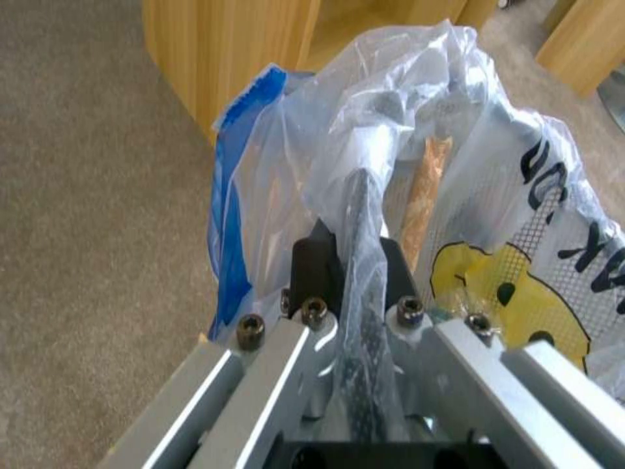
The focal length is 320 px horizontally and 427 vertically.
Operator: Estimate how far from the lens the spot at pixel (289, 354) is.
Robot: 7.9 cm.
Operator: How far does the camera sit from the spot at pixel (200, 399)?
Robot: 7.2 cm.
Operator: Is the spot at pixel (353, 114) or the spot at pixel (68, 389) the nearer one?
Robot: The spot at pixel (353, 114).
Operator: Would you say the spot at pixel (148, 445) or the spot at pixel (51, 363) is farther from the camera?
Robot: The spot at pixel (51, 363).
Operator: What's the range from the camera to the spot at pixel (596, 23)?
Robot: 105.6 cm.
